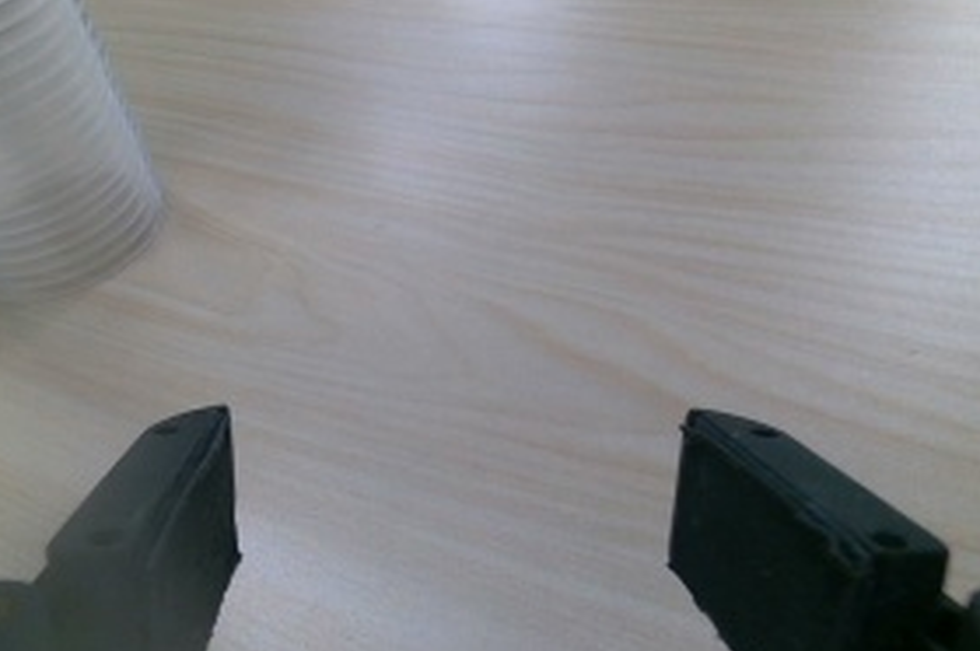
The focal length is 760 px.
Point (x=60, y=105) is 50 millimetres above the table.
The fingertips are 52 millimetres off the table.
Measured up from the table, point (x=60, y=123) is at 46 millimetres.
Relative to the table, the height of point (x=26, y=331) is 0 millimetres.
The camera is 146 millimetres above the table.
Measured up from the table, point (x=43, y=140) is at 45 millimetres.
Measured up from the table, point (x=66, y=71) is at 57 millimetres.
